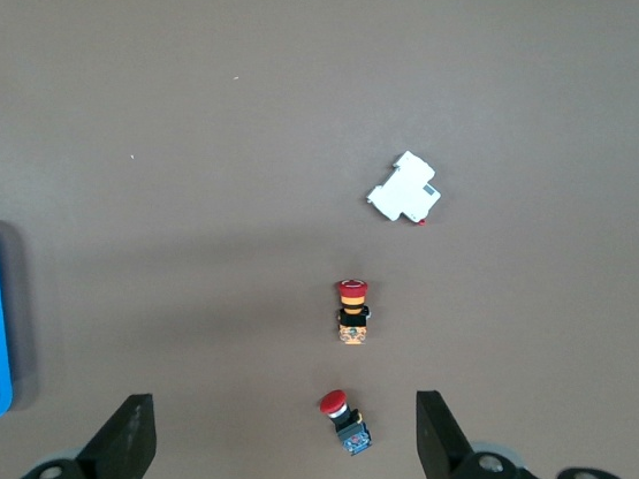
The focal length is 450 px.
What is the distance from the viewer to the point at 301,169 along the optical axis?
56.5 cm

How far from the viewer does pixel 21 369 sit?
60.6 cm

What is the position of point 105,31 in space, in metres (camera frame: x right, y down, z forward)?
(-0.268, -0.260, 0.549)

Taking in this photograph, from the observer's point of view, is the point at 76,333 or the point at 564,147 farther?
the point at 76,333

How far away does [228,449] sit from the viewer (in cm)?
61.2

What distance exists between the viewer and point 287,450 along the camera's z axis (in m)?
0.610

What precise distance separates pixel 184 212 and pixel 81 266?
15.9 centimetres

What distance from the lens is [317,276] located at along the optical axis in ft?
1.903

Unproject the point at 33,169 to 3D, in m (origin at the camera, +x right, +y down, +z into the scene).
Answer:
(-0.372, -0.091, 0.571)

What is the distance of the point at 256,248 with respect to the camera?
57.8 centimetres

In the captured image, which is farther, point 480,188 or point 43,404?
point 43,404

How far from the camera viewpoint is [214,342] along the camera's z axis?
0.593 m

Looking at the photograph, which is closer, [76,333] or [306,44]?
[306,44]

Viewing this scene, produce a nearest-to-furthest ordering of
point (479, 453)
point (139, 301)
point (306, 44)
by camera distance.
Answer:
point (479, 453) → point (306, 44) → point (139, 301)

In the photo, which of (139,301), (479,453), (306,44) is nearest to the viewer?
(479,453)

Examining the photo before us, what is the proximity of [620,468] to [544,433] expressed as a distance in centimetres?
11.4

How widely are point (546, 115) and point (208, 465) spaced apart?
0.641 metres

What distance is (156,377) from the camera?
0.601 m

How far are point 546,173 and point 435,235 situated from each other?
157mm

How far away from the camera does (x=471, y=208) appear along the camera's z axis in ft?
1.852

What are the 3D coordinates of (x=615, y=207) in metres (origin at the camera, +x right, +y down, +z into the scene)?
(0.373, -0.040, 0.560)

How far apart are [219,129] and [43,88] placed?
0.232 metres

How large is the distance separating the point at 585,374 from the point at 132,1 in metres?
0.751
